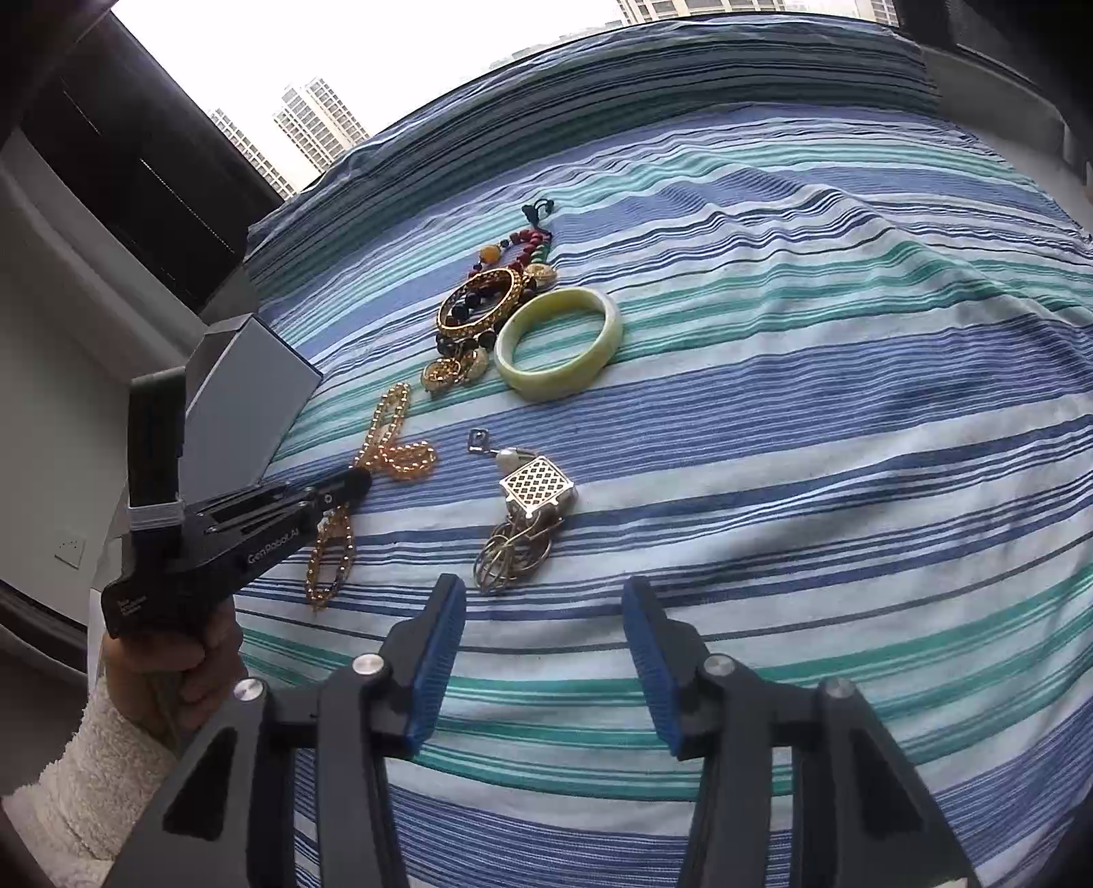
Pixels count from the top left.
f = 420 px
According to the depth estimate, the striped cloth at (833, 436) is 14 centimetres from the camera.
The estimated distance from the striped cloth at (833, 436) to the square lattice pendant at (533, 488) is 13 centimetres.
